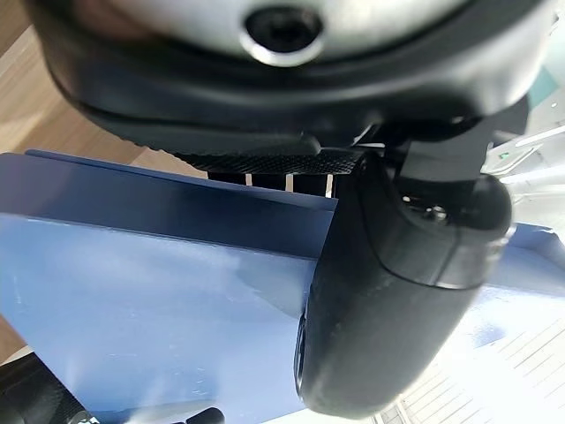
Input: For this image, determine the depth of the surface at (x=441, y=100). I need it in cm. Use a full sentence.
Output: The distance between the lens and the surface at (x=441, y=100) is 5 cm.
Input: Is the surface at (x=86, y=281) or the surface at (x=499, y=187) the nearer one? Use a full sentence.
Output: Of the surface at (x=86, y=281) and the surface at (x=499, y=187), the lower depth value goes to the surface at (x=499, y=187).
Input: Report the depth value at the surface at (x=317, y=55). I need it in cm. Use a full sentence.
Output: The surface at (x=317, y=55) is at a depth of 5 cm.
Input: From the camera, how far is the surface at (x=114, y=228)? I need it in cm. Use a full sentence.
Output: Seen from the camera, the surface at (x=114, y=228) lies at a depth of 9 cm.
